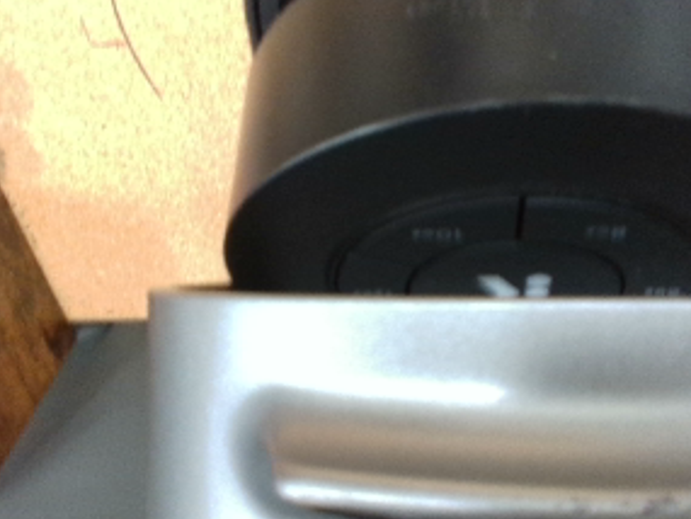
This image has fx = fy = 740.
3D dist pixel column 59, row 372 to pixel column 226, row 204: 210 mm
pixel column 27, row 360 rearward offset from pixel column 212, row 90: 93 mm
pixel column 226, row 204 depth value: 549 mm
